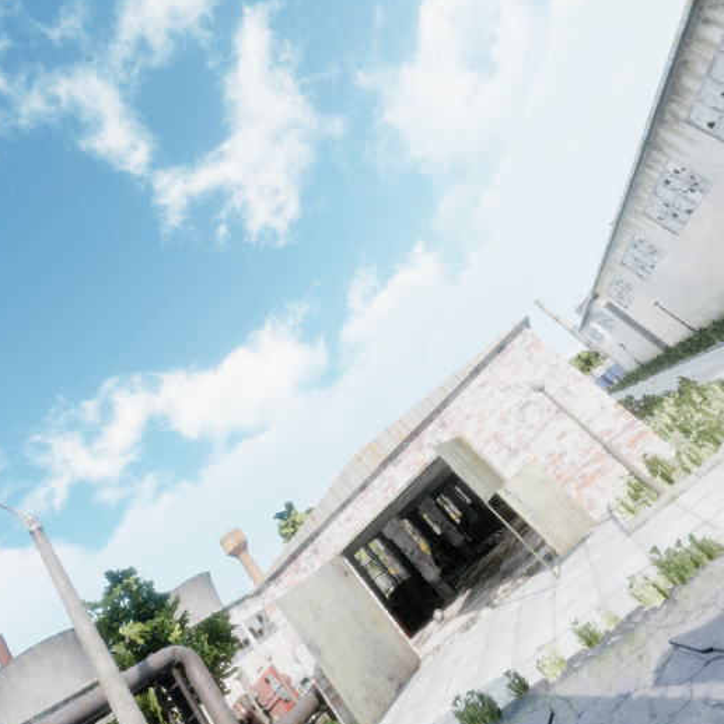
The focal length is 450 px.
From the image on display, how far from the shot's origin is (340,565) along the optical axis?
45.7 feet

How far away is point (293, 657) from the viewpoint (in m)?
41.4

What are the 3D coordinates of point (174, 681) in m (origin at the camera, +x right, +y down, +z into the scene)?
(-6.08, 10.35, 13.67)

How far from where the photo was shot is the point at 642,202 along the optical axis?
2401 centimetres

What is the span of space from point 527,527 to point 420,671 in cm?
849

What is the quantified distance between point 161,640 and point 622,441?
15.7 meters

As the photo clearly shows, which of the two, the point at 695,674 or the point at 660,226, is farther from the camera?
the point at 660,226

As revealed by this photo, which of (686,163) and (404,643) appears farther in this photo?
(686,163)

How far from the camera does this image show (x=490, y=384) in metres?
13.2

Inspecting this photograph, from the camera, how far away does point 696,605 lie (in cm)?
522

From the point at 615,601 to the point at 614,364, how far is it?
74.7m

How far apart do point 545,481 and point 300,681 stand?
118ft

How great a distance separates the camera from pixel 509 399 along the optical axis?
12.9 metres

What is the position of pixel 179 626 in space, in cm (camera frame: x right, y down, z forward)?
(-670, 974, 1564)

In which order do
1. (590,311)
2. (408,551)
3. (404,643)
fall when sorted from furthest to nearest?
1. (590,311)
2. (408,551)
3. (404,643)

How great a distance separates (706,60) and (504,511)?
994 inches

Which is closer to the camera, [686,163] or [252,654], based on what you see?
[686,163]

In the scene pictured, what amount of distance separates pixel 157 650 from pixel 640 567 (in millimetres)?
15148

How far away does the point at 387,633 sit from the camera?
1293cm

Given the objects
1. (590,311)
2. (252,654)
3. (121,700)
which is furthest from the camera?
(590,311)

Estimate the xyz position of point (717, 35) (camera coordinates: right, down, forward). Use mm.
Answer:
(10242, -9369, 13988)

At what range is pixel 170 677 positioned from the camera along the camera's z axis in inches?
538

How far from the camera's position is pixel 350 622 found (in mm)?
12596
